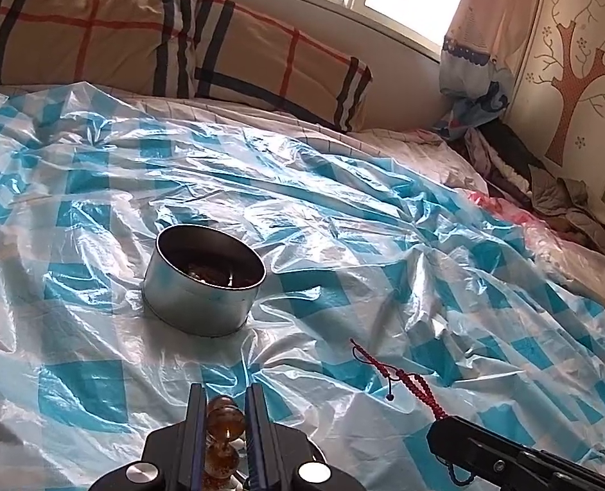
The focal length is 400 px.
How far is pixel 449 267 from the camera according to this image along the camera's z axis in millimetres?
562

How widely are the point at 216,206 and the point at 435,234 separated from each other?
0.415 m

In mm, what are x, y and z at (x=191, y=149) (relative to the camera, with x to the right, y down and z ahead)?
(-193, -176, 680)

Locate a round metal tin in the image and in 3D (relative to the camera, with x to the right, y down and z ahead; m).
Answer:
(204, 290), at (-0.073, 0.033, 0.288)

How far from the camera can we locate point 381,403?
265mm

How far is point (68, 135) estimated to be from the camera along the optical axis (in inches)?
23.93

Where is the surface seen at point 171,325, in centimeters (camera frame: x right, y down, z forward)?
(-10.3, 6.3, 29.8)

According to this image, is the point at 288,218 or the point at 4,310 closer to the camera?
the point at 4,310

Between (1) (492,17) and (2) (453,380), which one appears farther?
(1) (492,17)

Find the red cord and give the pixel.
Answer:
(425, 395)

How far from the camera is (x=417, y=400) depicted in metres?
0.281

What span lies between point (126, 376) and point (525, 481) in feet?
0.760

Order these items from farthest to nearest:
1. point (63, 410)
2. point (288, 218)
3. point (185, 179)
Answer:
point (185, 179)
point (288, 218)
point (63, 410)

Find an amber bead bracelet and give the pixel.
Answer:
(223, 431)

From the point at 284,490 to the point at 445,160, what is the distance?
4.377 ft

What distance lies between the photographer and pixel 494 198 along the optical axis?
1.200 meters

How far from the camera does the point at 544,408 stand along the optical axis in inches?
11.99

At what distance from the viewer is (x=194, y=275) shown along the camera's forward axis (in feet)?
1.158

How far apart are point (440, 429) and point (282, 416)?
0.410 ft

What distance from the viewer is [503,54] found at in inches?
50.47
